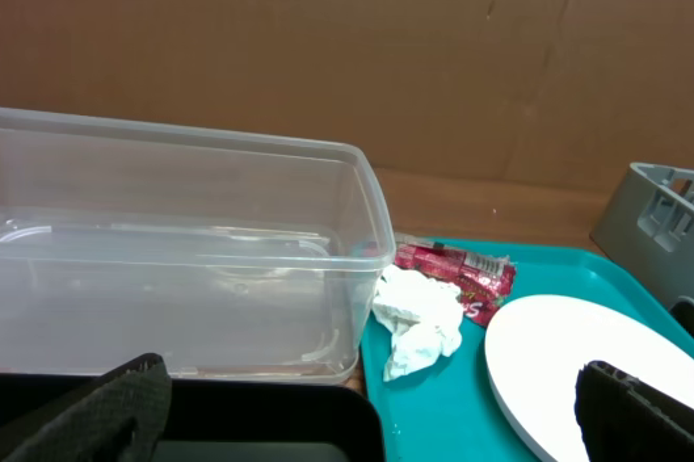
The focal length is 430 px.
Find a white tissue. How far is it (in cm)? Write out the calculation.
Position in the image: (419, 310)
Edges: (383, 324), (462, 312)
Apparent size = √((462 - 383)² + (324 - 312)²) = 80 px
Real size ≈ 6.1 cm
Distance = focal length × real size / apparent size = 430 × 6.1 / 80 = 32.8 cm
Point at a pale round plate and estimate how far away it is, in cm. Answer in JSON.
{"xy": [552, 332], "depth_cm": 36.3}
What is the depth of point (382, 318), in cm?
32.9
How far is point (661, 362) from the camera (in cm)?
34.6
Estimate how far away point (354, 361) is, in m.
0.294
